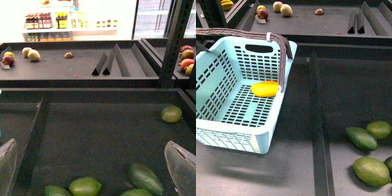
Query: What's the spacing between the jaw tips and the green fruits @ (85, 187) (cm)? Round it. Just the number.
Result: 41
